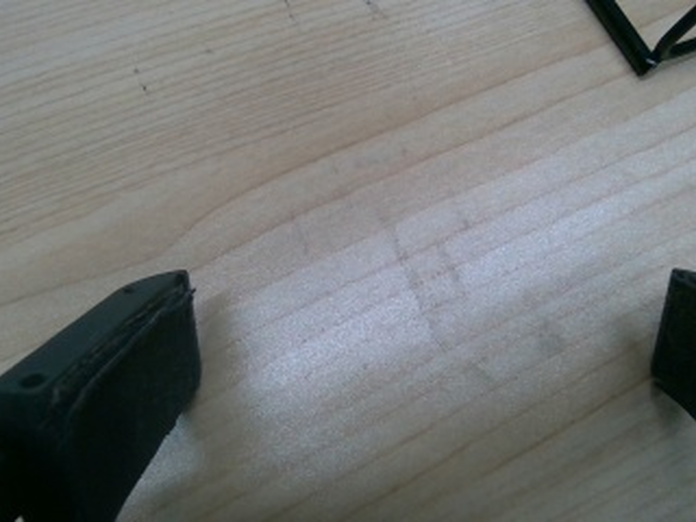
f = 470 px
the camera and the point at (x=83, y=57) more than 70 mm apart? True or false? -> True
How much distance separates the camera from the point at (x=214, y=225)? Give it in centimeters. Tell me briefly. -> The point at (x=214, y=225) appears at a camera distance of 11.1 cm.
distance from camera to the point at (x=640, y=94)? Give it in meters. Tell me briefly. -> In this image, the depth of the point at (x=640, y=94) is roughly 0.113 m.
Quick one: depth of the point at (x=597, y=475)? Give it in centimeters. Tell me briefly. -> The camera is separated from the point at (x=597, y=475) by 8.8 cm.
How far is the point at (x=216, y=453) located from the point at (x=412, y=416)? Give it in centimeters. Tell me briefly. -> A string stretched from the point at (x=216, y=453) to the point at (x=412, y=416) would measure 4.0 cm.
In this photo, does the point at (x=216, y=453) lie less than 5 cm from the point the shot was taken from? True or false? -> False
